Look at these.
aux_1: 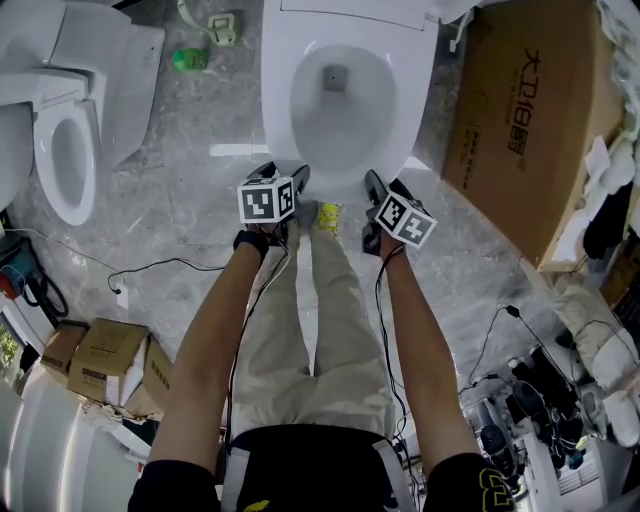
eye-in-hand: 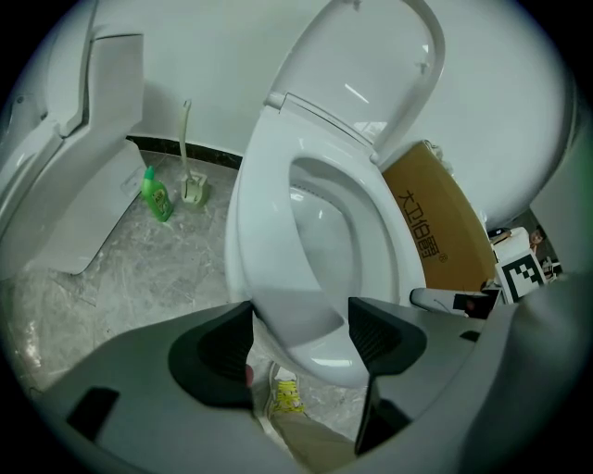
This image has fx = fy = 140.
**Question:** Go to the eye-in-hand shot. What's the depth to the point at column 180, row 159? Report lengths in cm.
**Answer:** 57.3 centimeters.

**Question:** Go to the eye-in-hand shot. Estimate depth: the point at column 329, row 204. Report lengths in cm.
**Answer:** 40.9 centimeters.

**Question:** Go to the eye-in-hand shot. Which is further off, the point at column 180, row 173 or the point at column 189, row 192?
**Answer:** The point at column 180, row 173.

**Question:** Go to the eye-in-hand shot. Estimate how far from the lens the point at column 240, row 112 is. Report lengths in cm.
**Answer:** 44.8 centimeters.

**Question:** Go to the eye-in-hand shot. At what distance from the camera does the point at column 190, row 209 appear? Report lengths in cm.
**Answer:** 50.9 centimeters.

